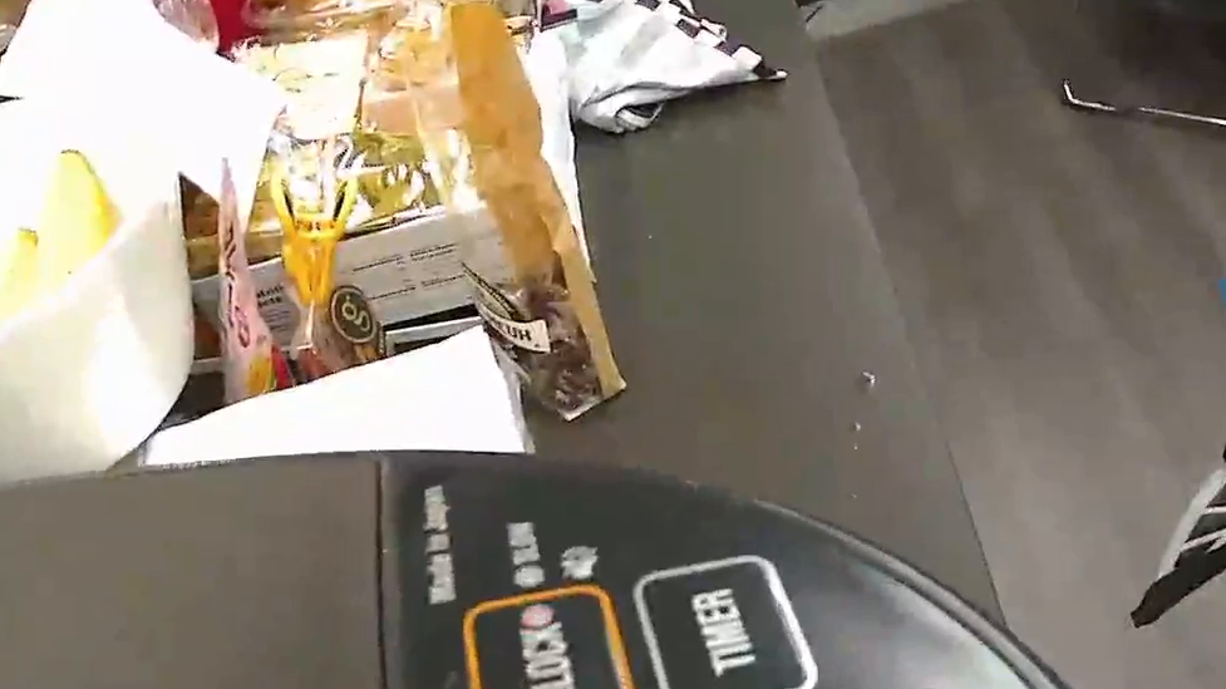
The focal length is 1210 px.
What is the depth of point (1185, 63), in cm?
256.8
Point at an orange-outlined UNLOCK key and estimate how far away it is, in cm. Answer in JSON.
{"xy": [542, 643], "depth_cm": 14.4}
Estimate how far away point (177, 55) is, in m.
0.704
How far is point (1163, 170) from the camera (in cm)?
229.0
